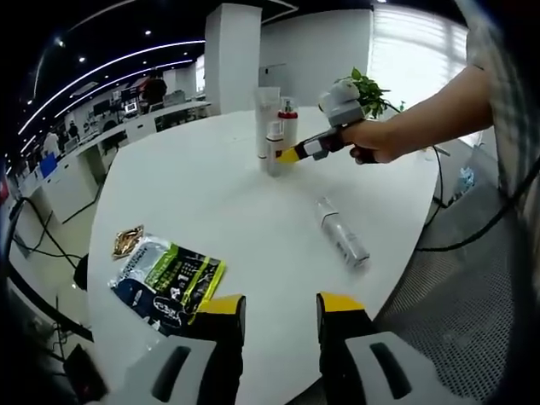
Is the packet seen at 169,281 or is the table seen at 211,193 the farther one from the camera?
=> table
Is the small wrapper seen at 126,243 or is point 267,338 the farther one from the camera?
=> small wrapper seen at 126,243
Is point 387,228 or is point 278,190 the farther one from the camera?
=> point 278,190
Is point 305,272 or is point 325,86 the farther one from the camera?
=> point 325,86
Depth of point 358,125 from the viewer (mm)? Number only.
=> 246
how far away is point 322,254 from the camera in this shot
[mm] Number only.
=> 222
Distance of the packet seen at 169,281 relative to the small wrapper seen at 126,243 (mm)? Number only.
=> 127
